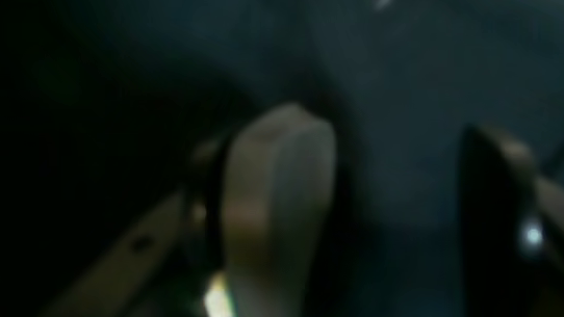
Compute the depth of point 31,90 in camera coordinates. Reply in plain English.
About 18.7 cm from the camera.
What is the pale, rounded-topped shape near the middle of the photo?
It is too blurry to be sure, but it looks like a greyish-brown upright piece that may be a gripper finger.
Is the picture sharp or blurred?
Very blurred
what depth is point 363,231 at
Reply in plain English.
I'd estimate 18.5 cm.
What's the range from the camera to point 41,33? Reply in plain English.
Maybe 18.3 cm.
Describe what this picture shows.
It is a very dark, blurry close-up with a pale greyish-brown shape near the middle, dim shapes at the lower left and right, and a dark bluish background.
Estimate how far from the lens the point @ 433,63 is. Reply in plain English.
Close to 18.0 cm.
